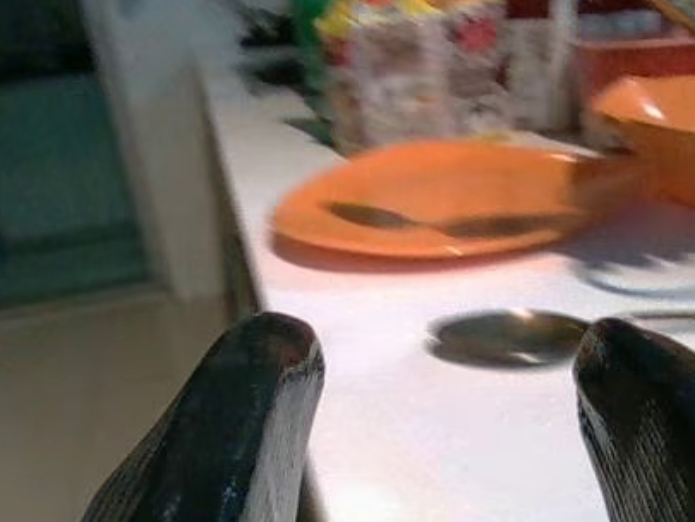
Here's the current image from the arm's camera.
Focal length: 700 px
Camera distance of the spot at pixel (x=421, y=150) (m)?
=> It's 0.553 meters away.
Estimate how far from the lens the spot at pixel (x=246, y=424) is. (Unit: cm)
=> Around 6.8 centimeters.
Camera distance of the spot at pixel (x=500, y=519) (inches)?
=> Its depth is about 8.0 inches.
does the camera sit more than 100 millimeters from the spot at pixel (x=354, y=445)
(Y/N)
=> Y
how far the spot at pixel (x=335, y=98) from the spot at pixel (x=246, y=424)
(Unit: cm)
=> 55.9 centimeters
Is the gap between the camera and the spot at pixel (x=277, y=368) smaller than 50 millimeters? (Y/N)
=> N
